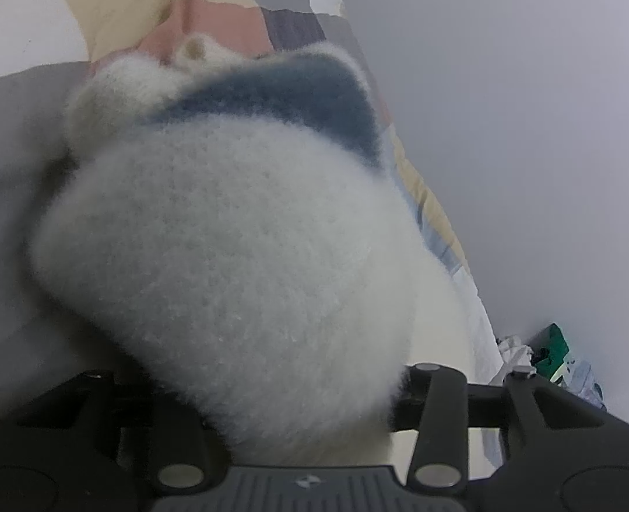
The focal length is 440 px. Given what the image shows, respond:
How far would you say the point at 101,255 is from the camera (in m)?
0.091

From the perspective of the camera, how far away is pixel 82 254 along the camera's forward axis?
9.2 centimetres

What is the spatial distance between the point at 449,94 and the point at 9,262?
116.2 centimetres

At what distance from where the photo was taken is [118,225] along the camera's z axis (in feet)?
0.298

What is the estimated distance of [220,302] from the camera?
88 mm

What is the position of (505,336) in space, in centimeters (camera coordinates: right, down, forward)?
(65.8, 27.6, 139.2)

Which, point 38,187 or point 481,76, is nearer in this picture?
point 38,187

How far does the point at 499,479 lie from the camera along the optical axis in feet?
0.192

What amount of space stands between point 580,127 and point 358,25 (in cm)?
67.3

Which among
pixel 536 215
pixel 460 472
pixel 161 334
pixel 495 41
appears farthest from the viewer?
pixel 536 215

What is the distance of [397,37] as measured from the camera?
1.053 meters

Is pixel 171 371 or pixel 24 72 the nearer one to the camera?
pixel 171 371

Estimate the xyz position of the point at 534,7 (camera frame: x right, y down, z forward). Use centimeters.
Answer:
(57.5, -64.9, 90.1)

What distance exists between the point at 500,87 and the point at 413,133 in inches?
11.01

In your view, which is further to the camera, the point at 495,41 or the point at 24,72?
the point at 495,41

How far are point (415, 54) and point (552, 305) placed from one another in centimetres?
89.7

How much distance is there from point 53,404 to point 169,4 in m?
0.239

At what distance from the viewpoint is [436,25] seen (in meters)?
1.009

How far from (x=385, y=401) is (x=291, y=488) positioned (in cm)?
4.8

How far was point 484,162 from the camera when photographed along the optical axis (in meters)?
1.146

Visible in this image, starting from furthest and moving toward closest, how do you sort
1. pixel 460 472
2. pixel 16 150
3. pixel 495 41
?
pixel 495 41 > pixel 16 150 > pixel 460 472

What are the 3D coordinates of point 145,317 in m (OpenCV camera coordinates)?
(-0.036, 0.013, 0.088)

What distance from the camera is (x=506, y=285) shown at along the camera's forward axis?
1.303 metres
